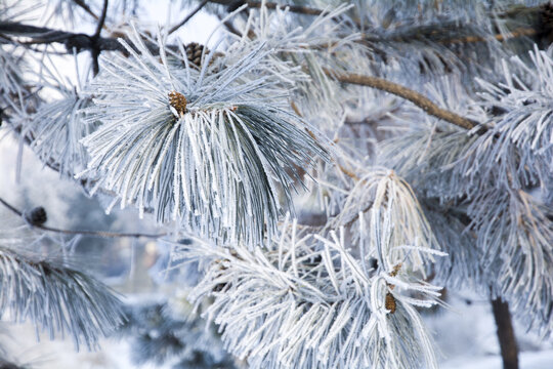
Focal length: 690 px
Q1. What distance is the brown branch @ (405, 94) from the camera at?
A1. around 76.6 cm

